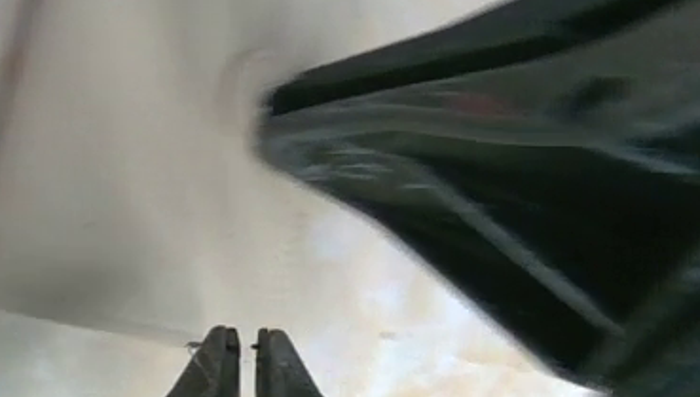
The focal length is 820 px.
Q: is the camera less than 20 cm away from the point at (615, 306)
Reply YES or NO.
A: YES
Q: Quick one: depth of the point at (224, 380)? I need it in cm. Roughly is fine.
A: 11 cm
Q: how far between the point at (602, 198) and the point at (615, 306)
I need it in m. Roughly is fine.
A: 0.02 m
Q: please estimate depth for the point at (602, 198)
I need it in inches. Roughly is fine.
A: 5 in
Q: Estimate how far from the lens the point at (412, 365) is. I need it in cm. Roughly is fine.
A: 24 cm
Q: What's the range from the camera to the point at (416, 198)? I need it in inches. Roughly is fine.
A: 6 in
